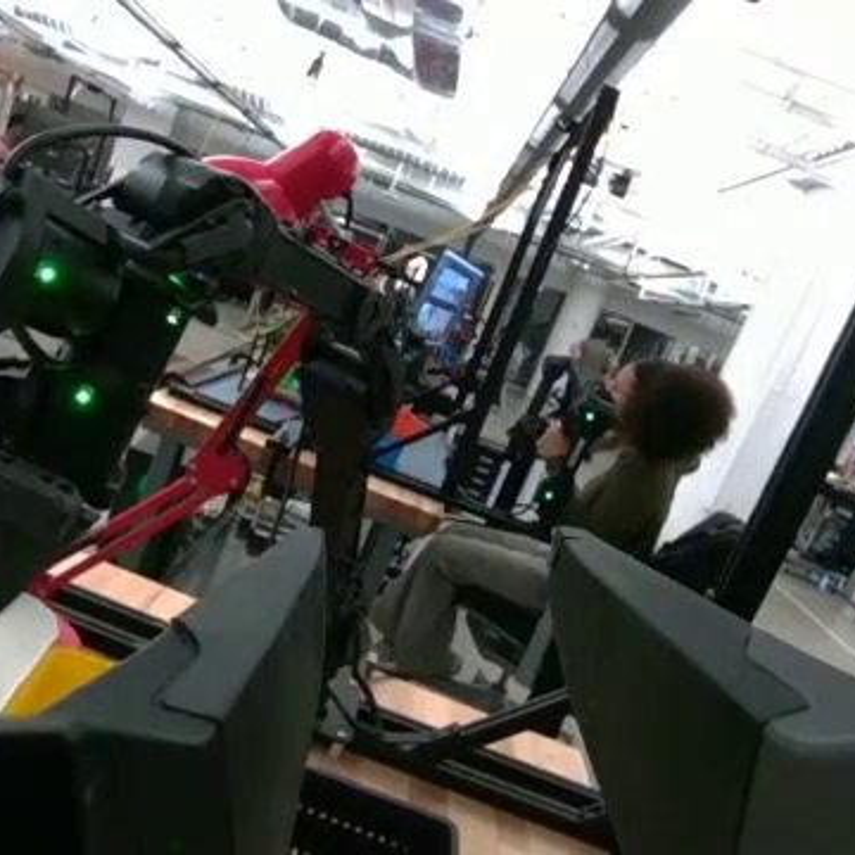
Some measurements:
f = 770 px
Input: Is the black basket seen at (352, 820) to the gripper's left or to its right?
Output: Left.
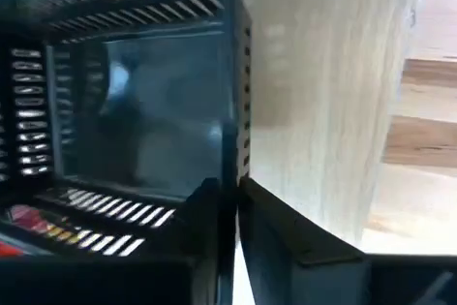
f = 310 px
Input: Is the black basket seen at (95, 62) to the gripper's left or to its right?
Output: Left.
